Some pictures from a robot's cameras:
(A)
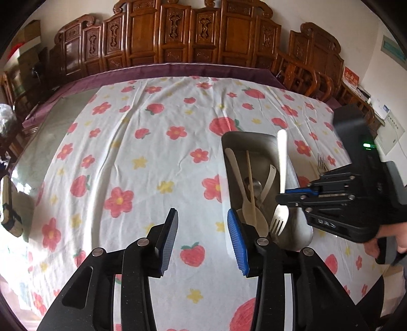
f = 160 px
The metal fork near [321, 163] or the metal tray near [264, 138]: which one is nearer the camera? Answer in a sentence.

That's the metal tray.

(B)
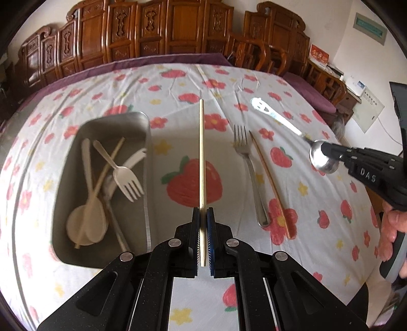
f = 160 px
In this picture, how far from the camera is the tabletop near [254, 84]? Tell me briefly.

Maybe 17.3 inches.

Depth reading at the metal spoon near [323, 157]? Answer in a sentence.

The camera is 6.5 inches from the metal spoon near [323, 157].

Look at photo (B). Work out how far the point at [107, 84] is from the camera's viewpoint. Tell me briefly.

About 14.0 inches from the camera.

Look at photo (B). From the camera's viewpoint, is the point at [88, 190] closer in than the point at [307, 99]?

yes

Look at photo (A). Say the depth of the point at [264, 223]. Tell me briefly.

Roughly 8.2 inches from the viewpoint.

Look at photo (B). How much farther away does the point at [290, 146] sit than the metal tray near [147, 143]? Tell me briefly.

By about 4.4 inches.

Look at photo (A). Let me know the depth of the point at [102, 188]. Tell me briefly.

About 9.6 inches.

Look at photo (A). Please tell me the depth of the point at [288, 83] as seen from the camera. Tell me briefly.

32.2 inches.

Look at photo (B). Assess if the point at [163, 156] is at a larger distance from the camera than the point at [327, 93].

no

